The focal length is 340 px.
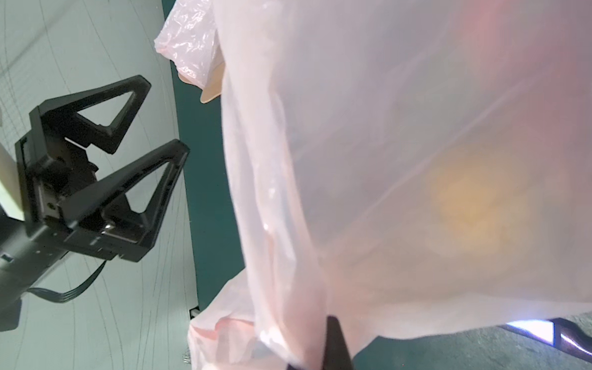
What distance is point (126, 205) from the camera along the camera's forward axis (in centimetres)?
27.3

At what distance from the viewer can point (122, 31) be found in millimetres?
741

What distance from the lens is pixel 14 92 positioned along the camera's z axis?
0.633 m

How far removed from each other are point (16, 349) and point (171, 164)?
1.787 feet

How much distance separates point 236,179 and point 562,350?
0.298 m

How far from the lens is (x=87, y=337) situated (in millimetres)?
659

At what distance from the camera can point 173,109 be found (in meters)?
0.789

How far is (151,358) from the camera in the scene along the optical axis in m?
0.724

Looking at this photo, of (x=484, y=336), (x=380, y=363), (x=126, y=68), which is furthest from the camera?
(x=126, y=68)

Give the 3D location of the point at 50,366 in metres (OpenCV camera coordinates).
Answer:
(-0.407, 0.277, 0.628)

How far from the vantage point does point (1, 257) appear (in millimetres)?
262

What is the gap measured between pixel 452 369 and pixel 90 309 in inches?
24.17

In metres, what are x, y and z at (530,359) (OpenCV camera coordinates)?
(0.192, 0.132, 0.282)

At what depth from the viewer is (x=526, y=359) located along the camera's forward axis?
28.5 cm

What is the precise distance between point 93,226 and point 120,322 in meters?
0.520

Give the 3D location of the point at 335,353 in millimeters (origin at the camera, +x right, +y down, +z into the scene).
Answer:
(9, 35, 81)

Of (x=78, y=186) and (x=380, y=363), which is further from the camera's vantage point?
(x=380, y=363)

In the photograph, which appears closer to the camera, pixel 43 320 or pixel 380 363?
pixel 380 363

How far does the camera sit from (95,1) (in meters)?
0.710

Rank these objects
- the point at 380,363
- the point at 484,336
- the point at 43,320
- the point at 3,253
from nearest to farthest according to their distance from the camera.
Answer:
the point at 3,253
the point at 484,336
the point at 380,363
the point at 43,320

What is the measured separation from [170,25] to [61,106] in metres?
0.124

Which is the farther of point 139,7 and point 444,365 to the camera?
point 139,7

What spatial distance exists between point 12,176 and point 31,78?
53.5 cm
